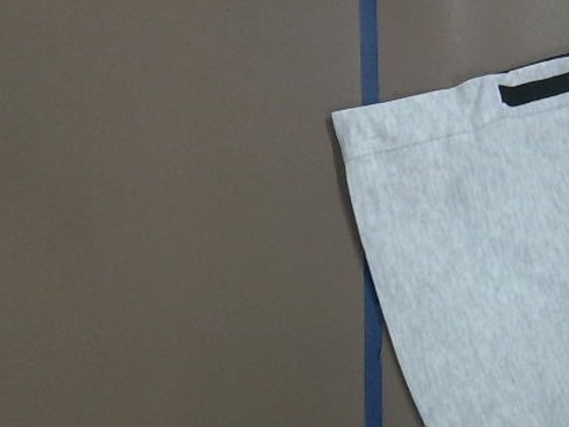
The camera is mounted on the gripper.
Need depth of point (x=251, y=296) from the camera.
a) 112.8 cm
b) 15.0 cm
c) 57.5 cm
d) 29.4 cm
d) 29.4 cm
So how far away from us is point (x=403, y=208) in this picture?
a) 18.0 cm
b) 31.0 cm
b) 31.0 cm
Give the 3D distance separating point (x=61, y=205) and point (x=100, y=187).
1.8 cm
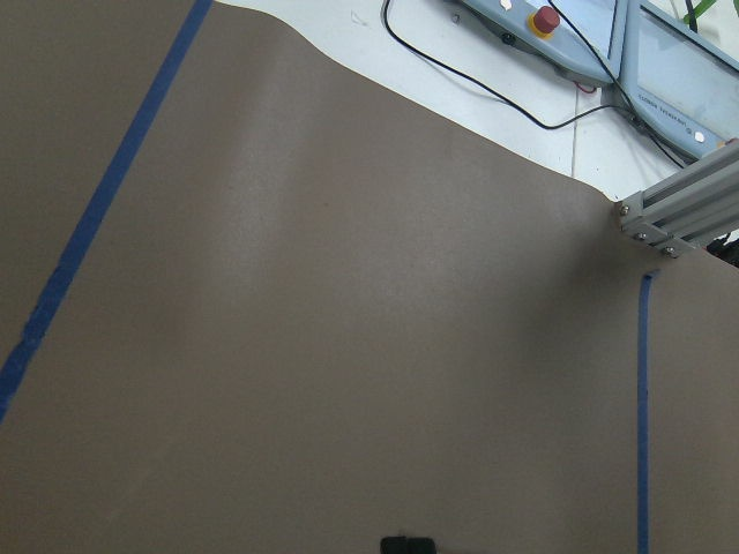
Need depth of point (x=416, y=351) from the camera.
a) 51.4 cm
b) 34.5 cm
b) 34.5 cm
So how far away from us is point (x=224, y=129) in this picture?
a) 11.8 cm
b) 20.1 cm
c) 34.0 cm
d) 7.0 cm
c) 34.0 cm
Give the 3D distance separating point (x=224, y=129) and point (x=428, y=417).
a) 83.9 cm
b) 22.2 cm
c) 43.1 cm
b) 22.2 cm
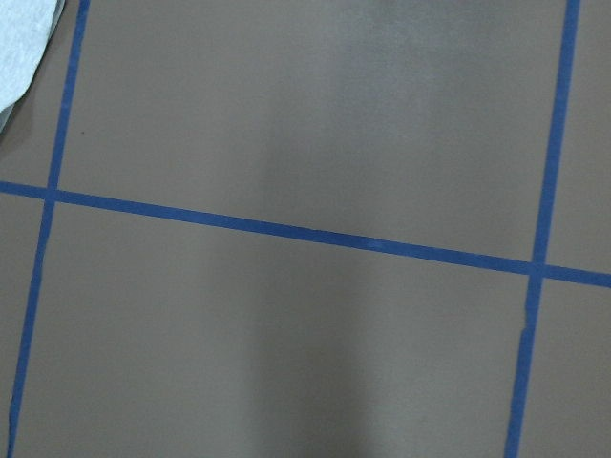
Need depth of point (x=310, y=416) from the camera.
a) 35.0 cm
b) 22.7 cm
a) 35.0 cm
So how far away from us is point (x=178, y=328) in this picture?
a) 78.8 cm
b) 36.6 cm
b) 36.6 cm
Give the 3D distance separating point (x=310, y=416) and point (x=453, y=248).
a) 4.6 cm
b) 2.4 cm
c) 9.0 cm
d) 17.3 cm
d) 17.3 cm
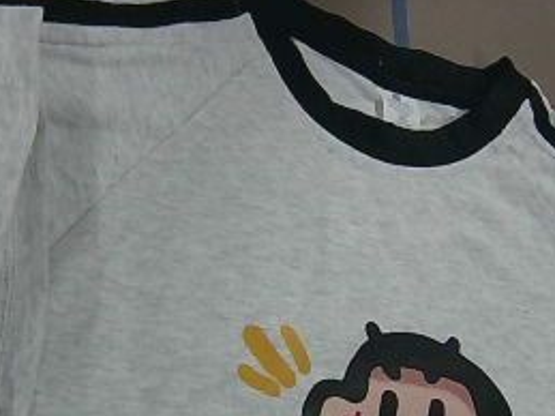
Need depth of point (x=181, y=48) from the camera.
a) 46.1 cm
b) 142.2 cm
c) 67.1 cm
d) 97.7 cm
a) 46.1 cm
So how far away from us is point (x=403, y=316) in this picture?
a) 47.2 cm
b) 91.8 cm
a) 47.2 cm
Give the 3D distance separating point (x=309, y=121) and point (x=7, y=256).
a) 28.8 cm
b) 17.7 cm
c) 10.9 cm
b) 17.7 cm
